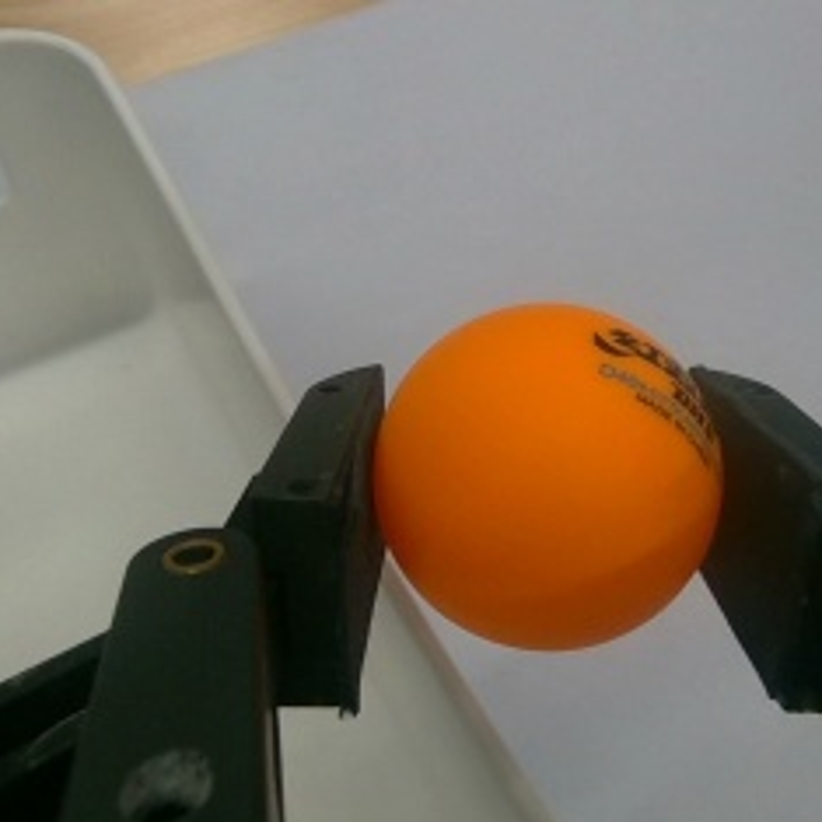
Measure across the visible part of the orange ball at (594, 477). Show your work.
Physical span ≈ 4.0 cm
Edge pixels: (376, 477), (718, 477)
Apparent span = 718 - 376 = 342 px
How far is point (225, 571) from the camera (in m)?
0.070
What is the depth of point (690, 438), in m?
0.086
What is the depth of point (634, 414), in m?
0.083
